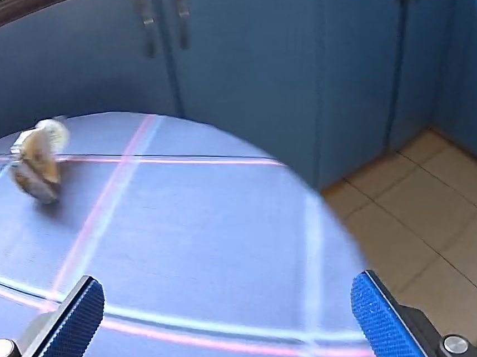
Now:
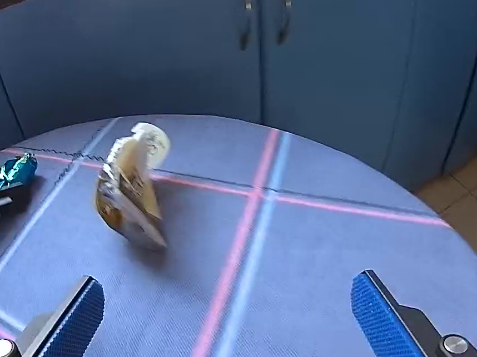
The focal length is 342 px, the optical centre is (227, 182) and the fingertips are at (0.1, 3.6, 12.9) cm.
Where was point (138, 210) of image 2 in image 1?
[39, 177]
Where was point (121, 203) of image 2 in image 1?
[27, 173]
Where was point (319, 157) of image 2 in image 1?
[182, 130]
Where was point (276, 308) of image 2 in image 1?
[122, 231]
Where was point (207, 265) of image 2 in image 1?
[83, 208]
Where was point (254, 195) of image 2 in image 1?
[123, 160]
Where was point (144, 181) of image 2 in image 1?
[47, 160]
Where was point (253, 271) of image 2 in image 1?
[113, 210]
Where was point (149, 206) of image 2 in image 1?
[48, 175]
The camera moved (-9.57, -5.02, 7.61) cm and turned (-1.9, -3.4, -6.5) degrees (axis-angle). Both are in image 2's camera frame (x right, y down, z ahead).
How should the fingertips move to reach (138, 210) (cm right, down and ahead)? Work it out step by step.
Same point in image 1: (39, 177)
Lens distortion: too large to triangulate
Depth ≈ 19.2 cm
Right of the camera = (x − centre x) × depth ÷ focal length = (138 − 227) × 19.2 ÷ 342 = -5.0 cm
Down from the camera = (y − centre y) × depth ÷ focal length = (210 − 182) × 19.2 ÷ 342 = 1.6 cm
Offset = (right, down, depth) − fingertips = (-5.0, 1.6, 19.2) − (0.1, 3.6, 12.9) = (-5.1, -2.0, 6.3) cm
Between the fingers? no
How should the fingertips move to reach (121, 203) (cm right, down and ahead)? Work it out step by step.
Same point in image 1: (27, 173)
Lens distortion: too large to triangulate
Depth ≈ 18.9 cm
Right of the camera ≈ -6.1 cm
Down from the camera ≈ 1.2 cm
Offset = (right, down, depth) − fingertips = (-6.1, 1.2, 18.9) − (0.1, 3.6, 12.9) = (-6.2, -2.4, 6.0) cm
Between the fingers? no
